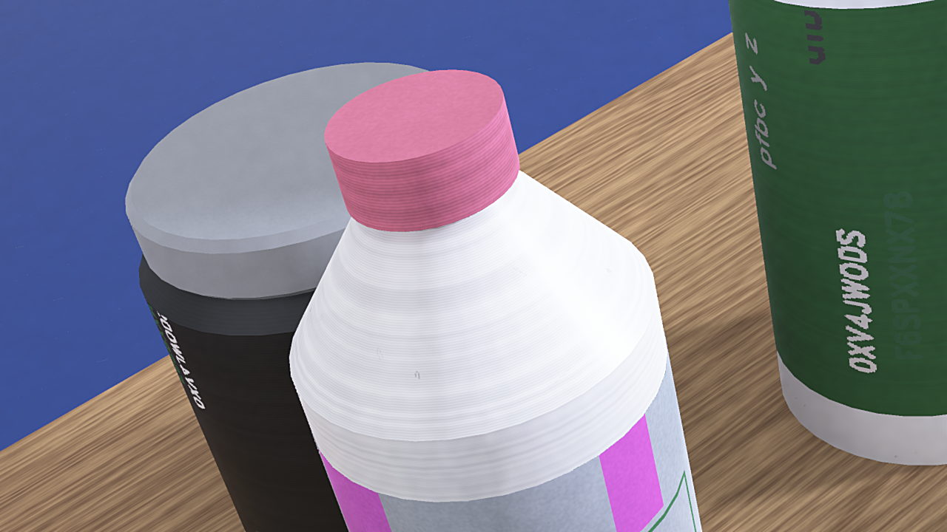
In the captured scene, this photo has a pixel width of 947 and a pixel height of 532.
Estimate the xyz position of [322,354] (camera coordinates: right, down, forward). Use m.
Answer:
(-0.025, 0.015, 0.241)

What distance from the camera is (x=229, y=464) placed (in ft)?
1.065

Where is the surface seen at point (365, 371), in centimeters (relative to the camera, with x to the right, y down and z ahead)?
(-1.8, 1.7, 23.3)

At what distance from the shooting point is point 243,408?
30.5 centimetres

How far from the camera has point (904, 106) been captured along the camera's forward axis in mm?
278

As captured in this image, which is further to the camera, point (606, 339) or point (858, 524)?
point (858, 524)

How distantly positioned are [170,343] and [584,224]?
0.110 meters

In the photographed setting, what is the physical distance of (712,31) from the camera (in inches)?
109.83

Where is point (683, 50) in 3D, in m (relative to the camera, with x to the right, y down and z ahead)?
(0.405, -0.415, 2.748)

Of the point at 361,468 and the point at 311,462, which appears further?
the point at 311,462

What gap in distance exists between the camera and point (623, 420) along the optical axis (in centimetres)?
23.8

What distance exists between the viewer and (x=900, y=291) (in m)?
0.303

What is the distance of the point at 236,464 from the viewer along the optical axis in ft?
1.053

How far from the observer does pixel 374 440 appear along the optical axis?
232mm

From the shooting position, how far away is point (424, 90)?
0.238m

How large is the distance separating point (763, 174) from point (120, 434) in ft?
0.666

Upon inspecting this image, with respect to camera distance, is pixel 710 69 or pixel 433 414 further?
pixel 710 69

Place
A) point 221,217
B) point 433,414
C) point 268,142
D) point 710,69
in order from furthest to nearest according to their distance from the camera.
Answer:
point 710,69 → point 268,142 → point 221,217 → point 433,414

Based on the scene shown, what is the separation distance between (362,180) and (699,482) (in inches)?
5.96

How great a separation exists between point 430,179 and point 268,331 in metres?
0.080

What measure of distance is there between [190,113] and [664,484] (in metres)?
2.864

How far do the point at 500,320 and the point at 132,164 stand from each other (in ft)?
9.020

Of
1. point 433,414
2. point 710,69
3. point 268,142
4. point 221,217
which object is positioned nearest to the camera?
point 433,414
